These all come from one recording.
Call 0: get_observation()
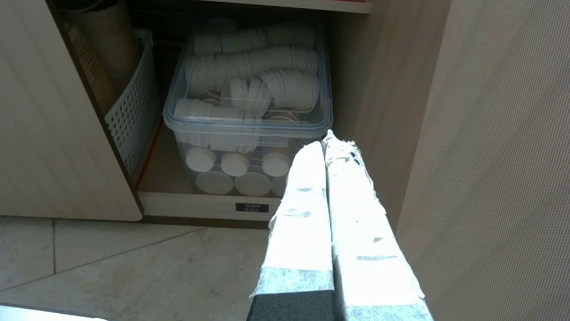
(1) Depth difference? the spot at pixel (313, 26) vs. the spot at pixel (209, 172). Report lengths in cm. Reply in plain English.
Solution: Taking the spot at pixel (209, 172) as the reference, the spot at pixel (313, 26) is farther away by 13.6 centimeters.
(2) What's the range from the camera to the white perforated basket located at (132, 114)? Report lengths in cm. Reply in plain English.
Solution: The photo places the white perforated basket located at (132, 114) at a depth of 76.7 centimeters.
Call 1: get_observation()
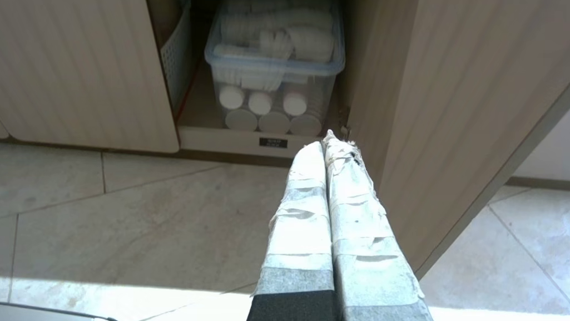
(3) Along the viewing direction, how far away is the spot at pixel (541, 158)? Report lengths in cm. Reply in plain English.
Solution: The distance from the camera to the spot at pixel (541, 158) is 88.9 centimeters.
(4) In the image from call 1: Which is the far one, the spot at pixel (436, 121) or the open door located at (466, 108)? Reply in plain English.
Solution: For the spot at pixel (436, 121) versus the open door located at (466, 108), the deeper object is the spot at pixel (436, 121).
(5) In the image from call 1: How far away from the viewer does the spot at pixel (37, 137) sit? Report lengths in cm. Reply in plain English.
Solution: The depth at the spot at pixel (37, 137) is 91.1 centimeters.
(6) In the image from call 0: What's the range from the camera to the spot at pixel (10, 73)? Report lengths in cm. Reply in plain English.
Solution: The photo places the spot at pixel (10, 73) at a depth of 49.7 centimeters.
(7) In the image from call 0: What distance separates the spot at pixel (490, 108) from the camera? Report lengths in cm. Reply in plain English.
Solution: The depth at the spot at pixel (490, 108) is 24.6 centimeters.
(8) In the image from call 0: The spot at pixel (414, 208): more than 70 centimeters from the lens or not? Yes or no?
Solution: no
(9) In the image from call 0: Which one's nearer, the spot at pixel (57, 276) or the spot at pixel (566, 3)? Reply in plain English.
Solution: Comparing the spot at pixel (57, 276) with the spot at pixel (566, 3), the nearer to the camera is the spot at pixel (566, 3).
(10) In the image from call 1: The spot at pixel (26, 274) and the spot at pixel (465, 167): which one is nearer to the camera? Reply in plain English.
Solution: In the comparison between the spot at pixel (26, 274) and the spot at pixel (465, 167), the closer to the camera is the spot at pixel (465, 167).
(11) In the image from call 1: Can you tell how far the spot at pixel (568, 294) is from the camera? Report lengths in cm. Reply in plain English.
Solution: The camera sees the spot at pixel (568, 294) at a depth of 78.1 centimeters.
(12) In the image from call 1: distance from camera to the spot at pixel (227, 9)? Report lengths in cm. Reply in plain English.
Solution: The distance between the lens and the spot at pixel (227, 9) is 91.0 centimeters.
